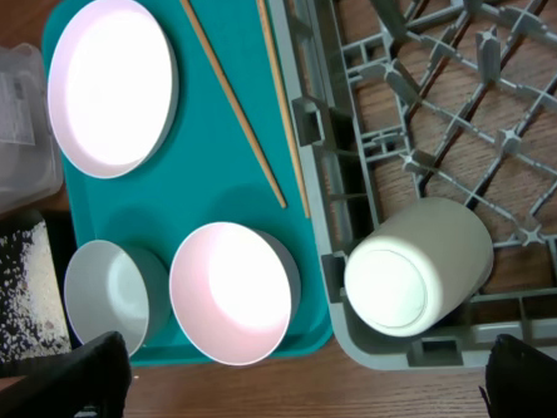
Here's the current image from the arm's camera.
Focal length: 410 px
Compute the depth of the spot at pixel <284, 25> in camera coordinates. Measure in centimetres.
about 24.5 cm
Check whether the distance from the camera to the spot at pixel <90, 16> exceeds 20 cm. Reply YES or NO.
YES
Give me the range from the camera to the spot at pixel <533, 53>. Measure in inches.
about 10.4 in
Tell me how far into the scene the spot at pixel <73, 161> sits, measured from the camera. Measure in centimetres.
about 46.1 cm
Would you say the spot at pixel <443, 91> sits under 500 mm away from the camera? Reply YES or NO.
YES
